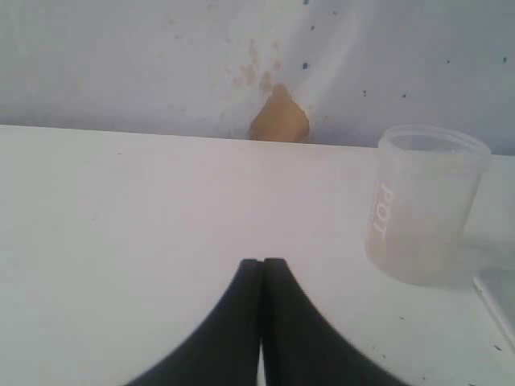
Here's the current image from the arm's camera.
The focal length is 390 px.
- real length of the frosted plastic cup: 16.0 centimeters
